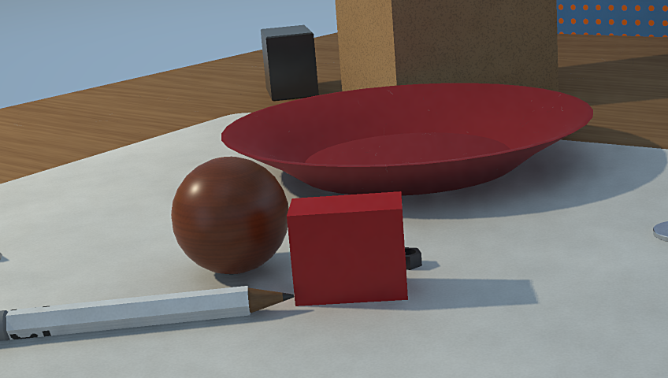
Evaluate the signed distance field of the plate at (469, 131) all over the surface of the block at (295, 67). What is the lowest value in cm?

11.9

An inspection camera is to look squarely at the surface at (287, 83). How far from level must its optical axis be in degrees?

0

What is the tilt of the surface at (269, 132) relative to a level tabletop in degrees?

31

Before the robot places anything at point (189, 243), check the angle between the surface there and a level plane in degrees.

76

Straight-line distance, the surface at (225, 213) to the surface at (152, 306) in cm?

4.2

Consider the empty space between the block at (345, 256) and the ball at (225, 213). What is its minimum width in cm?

1.0

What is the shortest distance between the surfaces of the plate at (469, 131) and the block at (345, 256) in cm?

6.6

